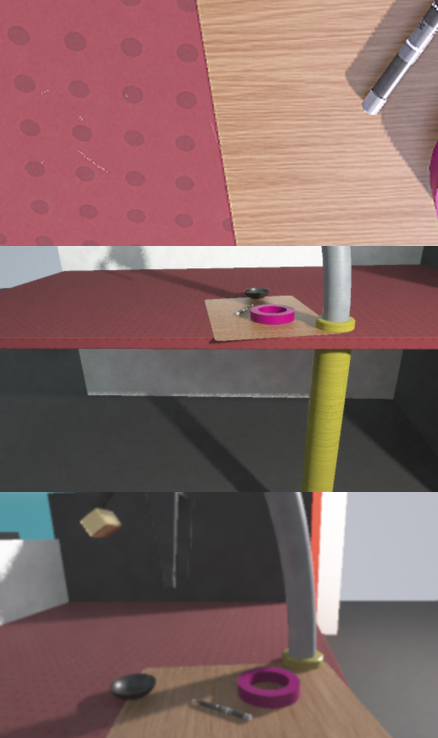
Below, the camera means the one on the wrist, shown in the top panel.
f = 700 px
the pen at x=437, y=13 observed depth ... 0.297 metres.
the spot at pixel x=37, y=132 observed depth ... 0.371 metres.
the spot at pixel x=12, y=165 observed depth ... 0.385 metres.
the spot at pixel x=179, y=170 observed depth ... 0.374 metres.
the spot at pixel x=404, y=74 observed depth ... 0.317 metres.
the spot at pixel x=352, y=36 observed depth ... 0.318 metres.
